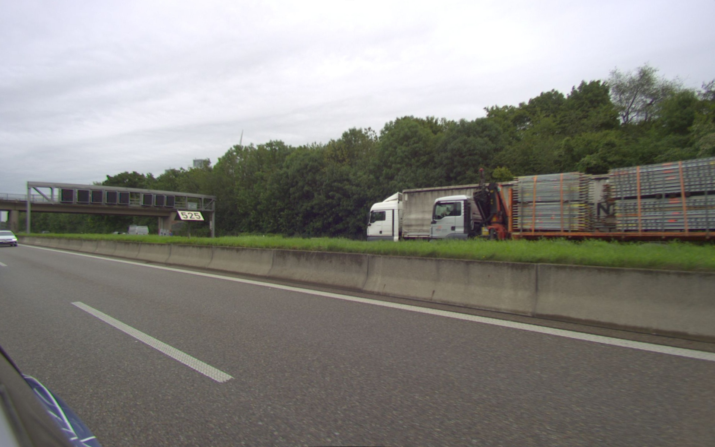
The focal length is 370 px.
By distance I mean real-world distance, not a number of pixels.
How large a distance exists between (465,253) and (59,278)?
40.2 ft

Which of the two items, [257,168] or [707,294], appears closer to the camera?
[707,294]

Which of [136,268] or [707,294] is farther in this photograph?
[136,268]

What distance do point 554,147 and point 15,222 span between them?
81.1 metres

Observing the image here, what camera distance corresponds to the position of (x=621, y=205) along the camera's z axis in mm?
11965

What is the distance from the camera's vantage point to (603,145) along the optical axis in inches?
1236

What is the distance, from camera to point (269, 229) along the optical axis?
6037 cm

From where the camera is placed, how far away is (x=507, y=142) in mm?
41874

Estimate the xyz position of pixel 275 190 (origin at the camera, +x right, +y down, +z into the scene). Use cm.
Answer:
(-1182, -473, 5763)

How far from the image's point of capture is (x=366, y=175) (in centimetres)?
4761

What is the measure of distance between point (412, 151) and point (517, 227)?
31.5 metres

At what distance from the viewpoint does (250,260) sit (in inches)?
443

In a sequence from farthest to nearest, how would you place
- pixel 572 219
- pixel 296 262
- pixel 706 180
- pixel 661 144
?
pixel 661 144 > pixel 572 219 > pixel 706 180 > pixel 296 262

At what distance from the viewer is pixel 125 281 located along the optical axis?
10830 millimetres

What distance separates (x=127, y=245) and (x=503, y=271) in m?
18.5

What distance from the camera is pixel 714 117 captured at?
28.3 metres

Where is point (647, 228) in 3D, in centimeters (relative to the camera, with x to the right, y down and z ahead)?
(915, 17, 1150)

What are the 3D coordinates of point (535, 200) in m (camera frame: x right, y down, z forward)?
(6.89, -0.78, 13.95)

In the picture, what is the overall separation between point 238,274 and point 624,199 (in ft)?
40.6

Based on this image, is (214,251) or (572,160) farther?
(572,160)

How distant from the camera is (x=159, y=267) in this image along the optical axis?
48.5 ft

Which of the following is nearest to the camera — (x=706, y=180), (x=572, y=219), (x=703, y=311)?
(x=703, y=311)

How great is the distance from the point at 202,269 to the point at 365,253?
694 centimetres
